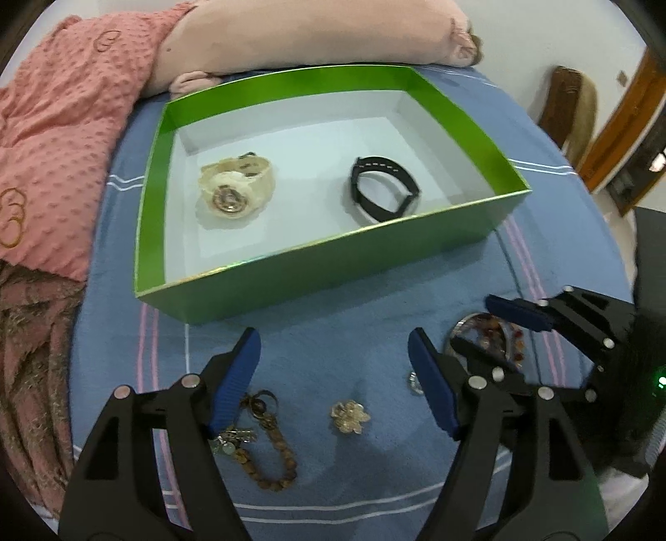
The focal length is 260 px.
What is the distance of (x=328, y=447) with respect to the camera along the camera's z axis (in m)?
0.139

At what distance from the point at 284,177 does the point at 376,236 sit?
0.439 ft

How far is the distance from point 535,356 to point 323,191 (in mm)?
250

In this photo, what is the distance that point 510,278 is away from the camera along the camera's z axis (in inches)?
7.84

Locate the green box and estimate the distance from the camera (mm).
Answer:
(333,266), 150 mm

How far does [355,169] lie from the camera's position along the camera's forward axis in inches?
8.30

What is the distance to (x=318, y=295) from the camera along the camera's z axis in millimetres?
184

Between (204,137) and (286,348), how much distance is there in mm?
234

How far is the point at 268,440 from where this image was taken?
0.451 ft

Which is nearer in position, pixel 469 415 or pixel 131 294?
pixel 469 415

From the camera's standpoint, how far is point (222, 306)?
150mm

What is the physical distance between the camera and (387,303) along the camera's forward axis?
18.4 cm

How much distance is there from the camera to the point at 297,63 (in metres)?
0.324

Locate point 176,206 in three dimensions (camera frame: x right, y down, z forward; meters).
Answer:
(-0.135, -0.050, 0.188)

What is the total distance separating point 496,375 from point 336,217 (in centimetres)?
16.7

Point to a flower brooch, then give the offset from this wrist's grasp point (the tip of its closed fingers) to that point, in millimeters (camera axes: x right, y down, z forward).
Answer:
(350,416), offset (11, 59, 7)

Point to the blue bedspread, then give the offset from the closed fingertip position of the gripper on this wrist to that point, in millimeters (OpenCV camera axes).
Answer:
(354, 333), offset (15, 13, 43)

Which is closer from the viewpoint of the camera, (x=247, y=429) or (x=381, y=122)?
(x=247, y=429)

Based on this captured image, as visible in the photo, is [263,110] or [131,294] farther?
[263,110]

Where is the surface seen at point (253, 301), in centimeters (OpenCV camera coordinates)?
(-5.1, 2.4, 15.8)
